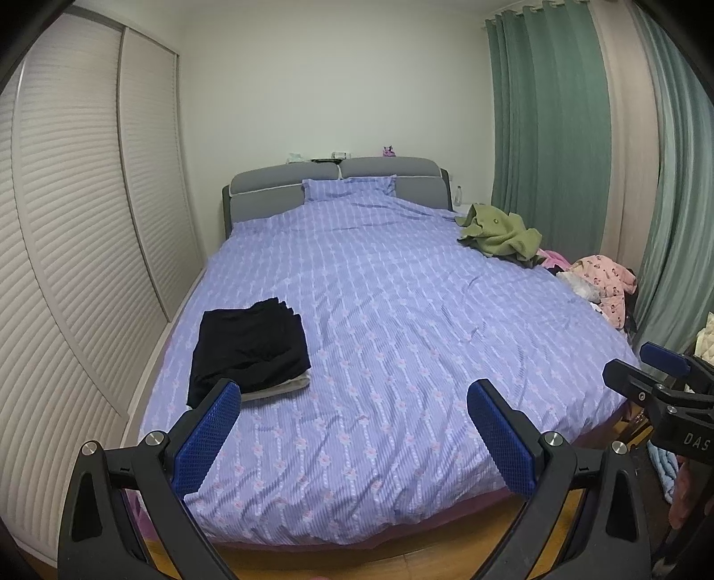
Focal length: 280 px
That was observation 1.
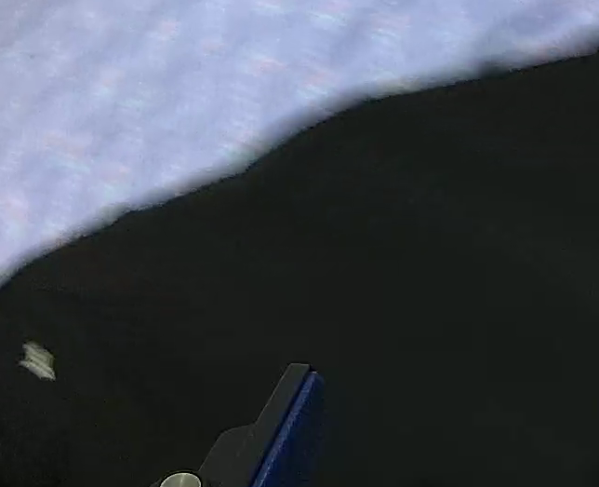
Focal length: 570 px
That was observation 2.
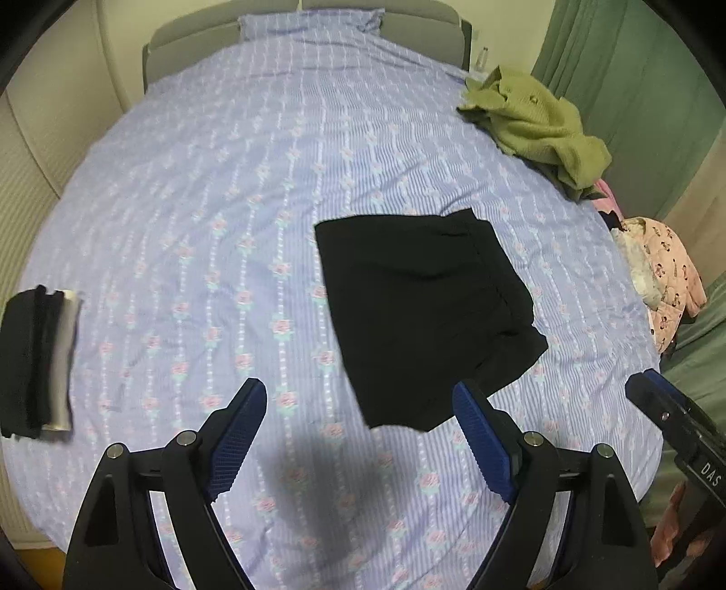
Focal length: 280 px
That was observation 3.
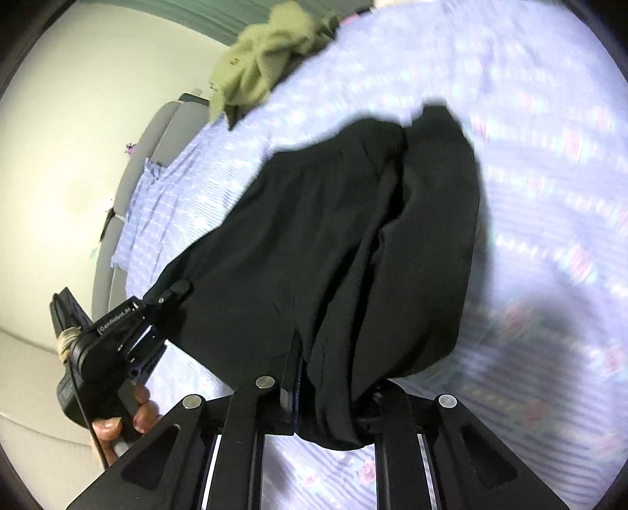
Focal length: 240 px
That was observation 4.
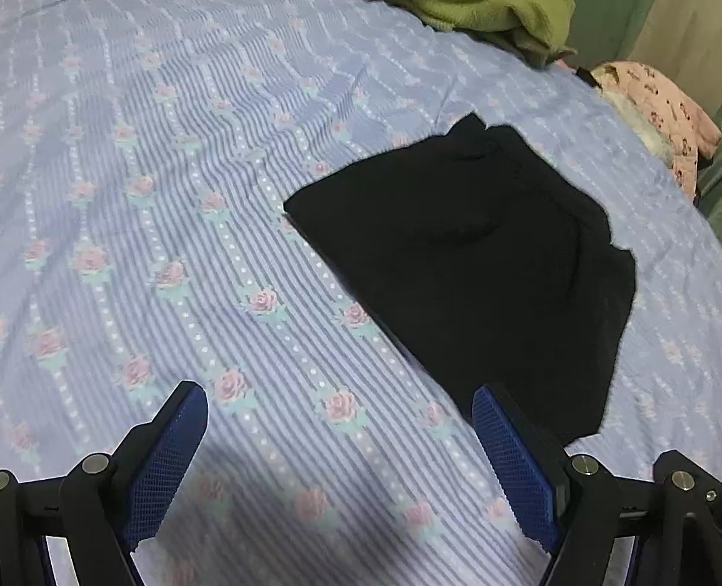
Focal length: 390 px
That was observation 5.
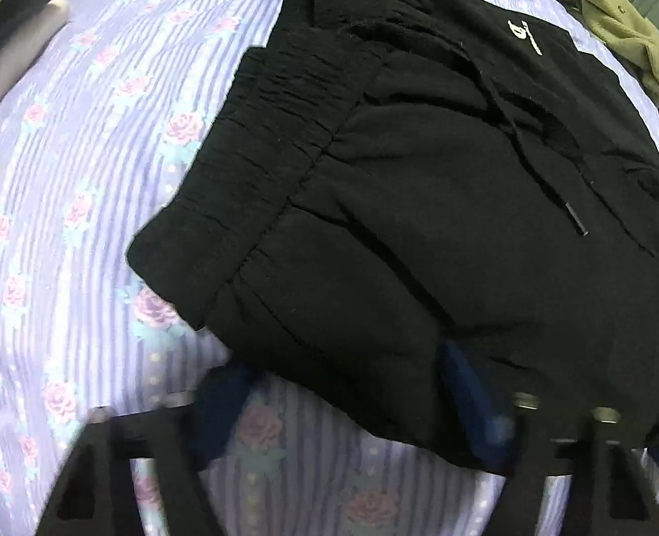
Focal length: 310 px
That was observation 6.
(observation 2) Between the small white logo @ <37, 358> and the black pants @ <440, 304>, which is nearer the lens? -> The black pants, by the look of it.
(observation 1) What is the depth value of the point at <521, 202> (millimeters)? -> Depth: 1957 mm.
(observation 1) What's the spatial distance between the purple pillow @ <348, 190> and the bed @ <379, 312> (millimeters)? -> Straight line: 1366 mm.
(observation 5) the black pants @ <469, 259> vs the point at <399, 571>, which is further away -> I'd go with the black pants @ <469, 259>.
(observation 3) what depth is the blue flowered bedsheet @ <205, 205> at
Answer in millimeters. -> The depth is 395 mm.
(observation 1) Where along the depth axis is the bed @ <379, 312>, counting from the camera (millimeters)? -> Estimated at 885 mm.
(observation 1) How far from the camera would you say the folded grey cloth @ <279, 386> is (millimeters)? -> Maybe 639 mm.
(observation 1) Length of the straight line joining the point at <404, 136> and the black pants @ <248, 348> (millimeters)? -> The distance is about 2278 mm.
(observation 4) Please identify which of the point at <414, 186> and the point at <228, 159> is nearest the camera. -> I'd say the point at <414, 186>.
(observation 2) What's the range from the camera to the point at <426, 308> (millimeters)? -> Around 255 mm.
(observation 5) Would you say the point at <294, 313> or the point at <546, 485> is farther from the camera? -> The point at <294, 313>, by depth.
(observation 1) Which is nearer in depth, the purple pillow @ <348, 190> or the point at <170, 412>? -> Closer: the point at <170, 412>
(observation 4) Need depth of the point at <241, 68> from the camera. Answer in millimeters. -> 481 mm, roughly.
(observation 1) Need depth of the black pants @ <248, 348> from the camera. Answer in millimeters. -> Maybe 641 mm.
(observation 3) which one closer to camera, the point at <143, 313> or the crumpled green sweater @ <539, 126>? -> I'd say the point at <143, 313>.
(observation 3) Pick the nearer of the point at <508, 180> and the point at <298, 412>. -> Looks like the point at <298, 412>.
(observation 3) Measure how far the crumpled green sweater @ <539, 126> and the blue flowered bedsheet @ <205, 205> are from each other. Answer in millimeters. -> Best guess: 795 mm.
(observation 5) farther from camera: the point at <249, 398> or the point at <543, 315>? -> The point at <543, 315>, by depth.
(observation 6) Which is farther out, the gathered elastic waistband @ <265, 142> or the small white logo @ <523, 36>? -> The small white logo is more distant.
